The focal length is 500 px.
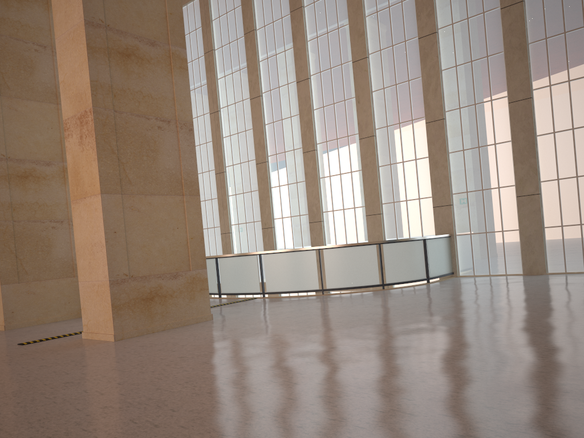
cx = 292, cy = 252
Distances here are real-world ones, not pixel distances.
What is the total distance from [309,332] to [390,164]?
13341mm

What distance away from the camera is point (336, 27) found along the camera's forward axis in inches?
929

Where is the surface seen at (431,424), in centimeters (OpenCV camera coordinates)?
(138, 170, 498)

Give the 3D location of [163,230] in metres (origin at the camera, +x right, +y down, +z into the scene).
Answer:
(-3.38, -0.56, 13.28)

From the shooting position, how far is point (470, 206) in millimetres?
20142

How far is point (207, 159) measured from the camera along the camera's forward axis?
98.2 ft

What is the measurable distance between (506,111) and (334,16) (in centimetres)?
953

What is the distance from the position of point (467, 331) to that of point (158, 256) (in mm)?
7814

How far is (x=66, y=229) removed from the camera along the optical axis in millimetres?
18016

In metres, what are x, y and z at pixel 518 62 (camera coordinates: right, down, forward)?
(8.29, -6.95, 18.49)

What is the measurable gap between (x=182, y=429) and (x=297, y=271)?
43.3 feet

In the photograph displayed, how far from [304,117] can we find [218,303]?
11037 mm

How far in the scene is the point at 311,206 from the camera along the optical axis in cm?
2505

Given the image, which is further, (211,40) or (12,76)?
(211,40)

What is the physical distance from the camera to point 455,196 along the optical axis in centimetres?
2048

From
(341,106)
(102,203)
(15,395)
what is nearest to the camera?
(15,395)

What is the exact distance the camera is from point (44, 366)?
9730mm

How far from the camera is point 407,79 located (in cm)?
2149

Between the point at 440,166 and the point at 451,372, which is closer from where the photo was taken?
the point at 451,372

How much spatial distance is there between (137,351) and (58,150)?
10.7 metres

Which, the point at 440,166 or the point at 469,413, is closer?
the point at 469,413

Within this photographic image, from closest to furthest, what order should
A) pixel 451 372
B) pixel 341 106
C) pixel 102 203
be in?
pixel 451 372 → pixel 102 203 → pixel 341 106

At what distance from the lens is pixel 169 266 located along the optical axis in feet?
43.8
